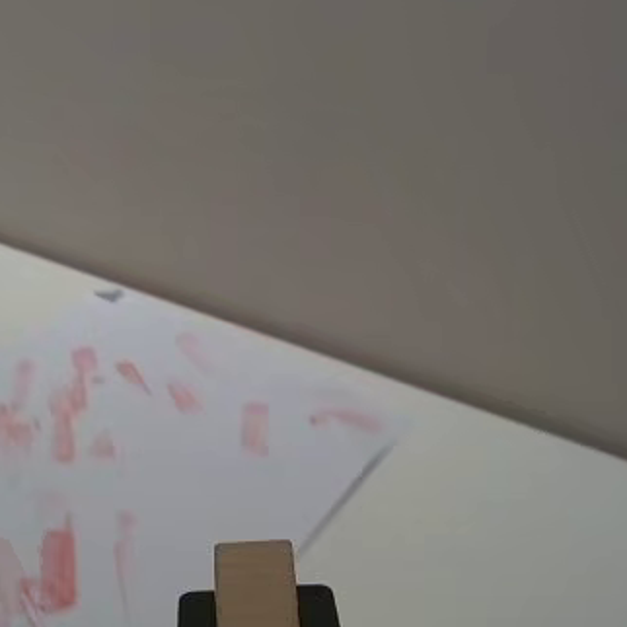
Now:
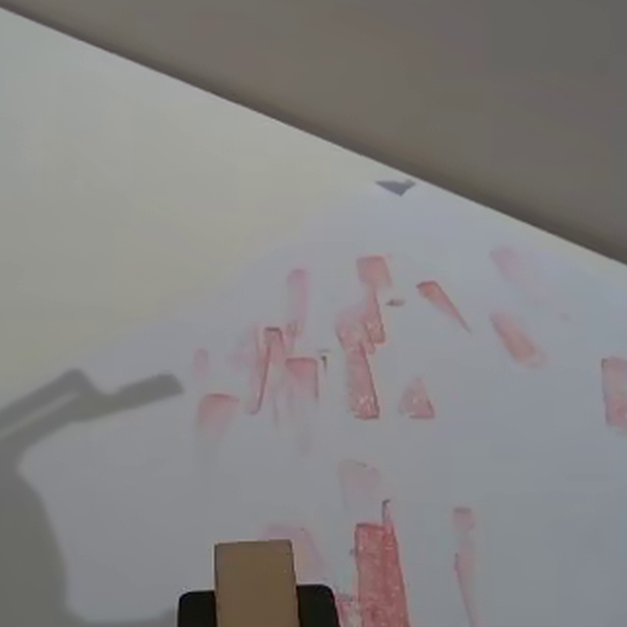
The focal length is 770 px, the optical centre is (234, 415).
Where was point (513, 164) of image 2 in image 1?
[189, 273]
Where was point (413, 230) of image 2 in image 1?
[118, 326]
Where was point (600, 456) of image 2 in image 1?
[232, 470]
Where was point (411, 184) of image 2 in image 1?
[121, 292]
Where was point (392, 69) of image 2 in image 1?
[95, 209]
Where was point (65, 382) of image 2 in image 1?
out of view
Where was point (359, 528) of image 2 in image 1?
[46, 534]
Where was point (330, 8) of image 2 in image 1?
[45, 168]
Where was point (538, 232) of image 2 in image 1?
[213, 320]
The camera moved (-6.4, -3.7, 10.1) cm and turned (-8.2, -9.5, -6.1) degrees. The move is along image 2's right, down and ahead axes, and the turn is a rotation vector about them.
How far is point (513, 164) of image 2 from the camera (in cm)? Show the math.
Same point in image 1: (189, 273)
Lens distortion: small
Corrected for the turn = (189, 273) rotated by (8.2, 9.5, 6.1) degrees = (340, 157)
Disparity in x = 340 - 513 = -173 px
Pixels from centre = 340 - 234 = 106 px
Depth = (focal length · move right - pixels from centre · move ahead) / disparity = (770 · (-6.4) - 106 · 10.1) / (-173) = (-4928 - 1070.6) / (-173) = -5998.6 / (-173) = 34.7 cm
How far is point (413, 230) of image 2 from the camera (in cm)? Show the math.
Same point in image 1: (118, 326)
Lens distortion: small
Corrected for the turn = (118, 326) rotated by (8.2, 9.5, 6.1) degrees = (261, 208)
Disparity in x = 261 - 413 = -152 px
Pixels from centre = 261 - 234 = 27 px
Depth = (focal length · move right - pixels from centre · move ahead) / disparity = (770 · (-6.4) - 27 · 10.1) / (-152) = (-4928 - 272.7) / (-152) = -5200.7 / (-152) = 34.2 cm
